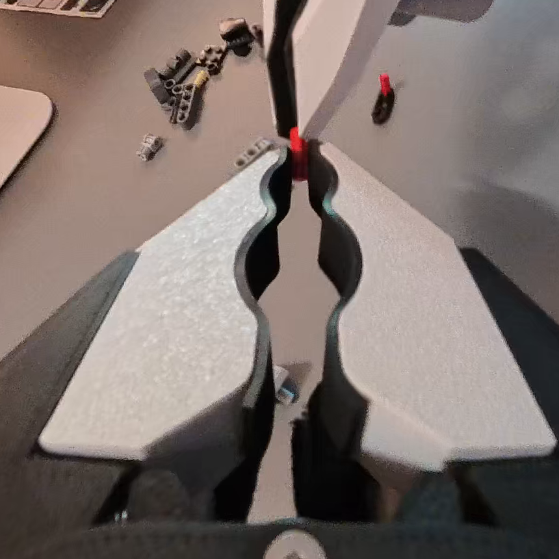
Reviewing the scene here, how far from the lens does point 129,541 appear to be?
0.06m

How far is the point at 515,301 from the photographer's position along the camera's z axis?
0.08 metres

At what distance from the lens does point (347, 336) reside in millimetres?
80

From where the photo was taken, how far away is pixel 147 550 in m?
0.06

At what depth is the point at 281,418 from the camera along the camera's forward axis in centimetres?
21.8

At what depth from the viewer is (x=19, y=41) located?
15.65 inches

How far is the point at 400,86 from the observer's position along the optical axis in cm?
26.7
